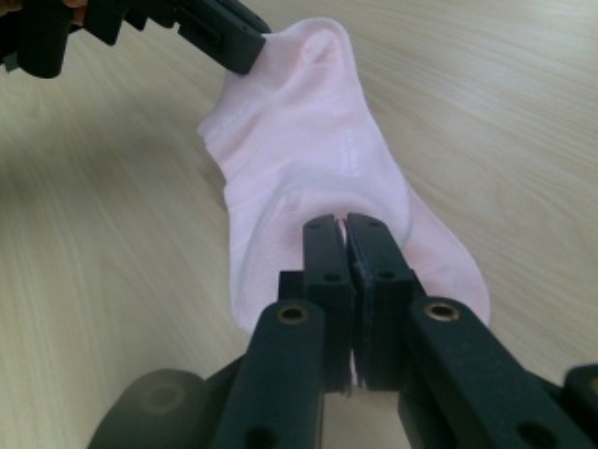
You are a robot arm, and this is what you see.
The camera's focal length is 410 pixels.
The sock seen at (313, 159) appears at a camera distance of 16.9 centimetres.
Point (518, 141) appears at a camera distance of 21.9 centimetres.
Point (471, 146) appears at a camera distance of 22.3 centimetres.
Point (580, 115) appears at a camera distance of 22.3 centimetres.
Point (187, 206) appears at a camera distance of 23.8 centimetres.
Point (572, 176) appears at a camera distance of 19.6 centimetres.
